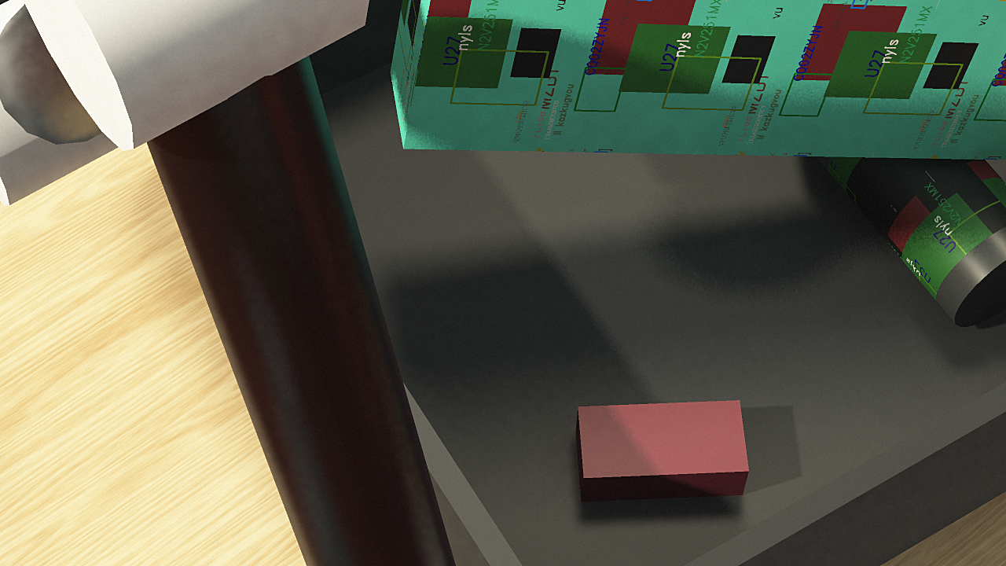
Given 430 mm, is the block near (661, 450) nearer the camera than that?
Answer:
nope
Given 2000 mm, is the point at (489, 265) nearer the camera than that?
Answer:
yep
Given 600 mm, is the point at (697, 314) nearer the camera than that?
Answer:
nope
